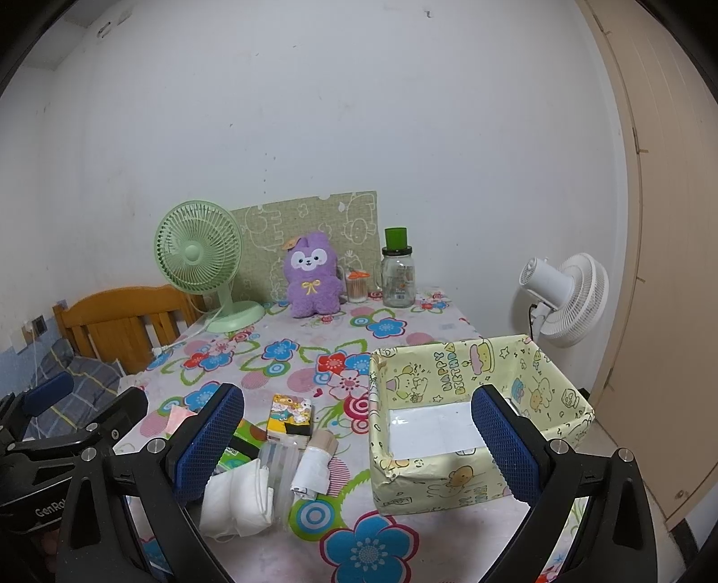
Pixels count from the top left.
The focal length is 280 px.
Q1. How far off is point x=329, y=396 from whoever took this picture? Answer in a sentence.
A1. Point x=329, y=396 sits 38 cm from the camera.

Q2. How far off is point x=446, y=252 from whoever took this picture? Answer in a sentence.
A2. Point x=446, y=252 sits 78 cm from the camera.

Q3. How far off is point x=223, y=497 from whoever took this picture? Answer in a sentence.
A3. Point x=223, y=497 sits 18 cm from the camera.

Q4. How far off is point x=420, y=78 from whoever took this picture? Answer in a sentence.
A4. Point x=420, y=78 sits 61 cm from the camera.

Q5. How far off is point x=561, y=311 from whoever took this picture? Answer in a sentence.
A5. Point x=561, y=311 sits 63 cm from the camera.

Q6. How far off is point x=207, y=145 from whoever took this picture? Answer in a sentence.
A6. Point x=207, y=145 sits 64 cm from the camera.

